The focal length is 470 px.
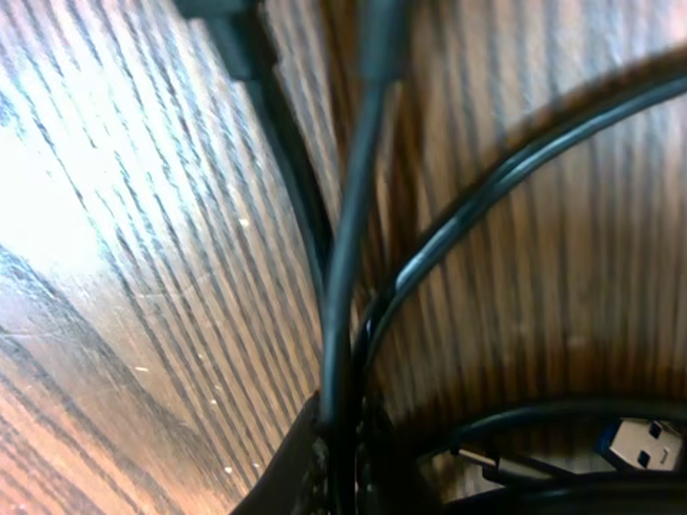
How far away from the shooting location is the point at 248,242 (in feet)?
0.26

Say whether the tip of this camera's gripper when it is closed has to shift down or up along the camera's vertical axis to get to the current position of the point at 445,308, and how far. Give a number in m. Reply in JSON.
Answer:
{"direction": "up", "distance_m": 0.025}

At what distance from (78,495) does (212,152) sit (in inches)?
4.01

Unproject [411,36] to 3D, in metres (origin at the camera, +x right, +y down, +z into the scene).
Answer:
(0.009, -0.030, 0.062)

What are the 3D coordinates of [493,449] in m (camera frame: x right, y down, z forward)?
(0.031, 0.041, 0.097)

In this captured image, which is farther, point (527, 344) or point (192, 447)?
point (192, 447)

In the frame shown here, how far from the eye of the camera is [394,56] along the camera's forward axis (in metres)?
0.06

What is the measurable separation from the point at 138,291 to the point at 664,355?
0.317 ft

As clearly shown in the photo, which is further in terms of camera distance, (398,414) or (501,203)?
(398,414)

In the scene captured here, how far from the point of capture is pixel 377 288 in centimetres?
8.1

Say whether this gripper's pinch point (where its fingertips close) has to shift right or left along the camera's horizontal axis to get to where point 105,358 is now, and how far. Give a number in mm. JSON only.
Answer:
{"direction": "left", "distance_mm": 49}

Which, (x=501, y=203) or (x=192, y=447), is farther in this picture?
(x=192, y=447)

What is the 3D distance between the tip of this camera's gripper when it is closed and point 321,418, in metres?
0.01

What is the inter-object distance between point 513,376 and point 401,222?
38mm

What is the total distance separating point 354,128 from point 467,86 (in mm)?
17

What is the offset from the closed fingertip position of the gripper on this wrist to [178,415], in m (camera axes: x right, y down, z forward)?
(-0.036, 0.001, 0.006)

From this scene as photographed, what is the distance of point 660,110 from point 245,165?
0.198ft

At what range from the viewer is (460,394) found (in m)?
0.09

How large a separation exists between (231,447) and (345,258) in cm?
5.7

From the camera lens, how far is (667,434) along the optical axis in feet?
0.29

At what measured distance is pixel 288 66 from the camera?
0.07 m

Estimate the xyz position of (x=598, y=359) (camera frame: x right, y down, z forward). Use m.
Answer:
(0.047, 0.019, 0.084)

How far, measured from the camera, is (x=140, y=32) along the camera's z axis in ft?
0.21

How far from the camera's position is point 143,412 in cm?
10.2

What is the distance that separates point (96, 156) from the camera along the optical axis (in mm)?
75
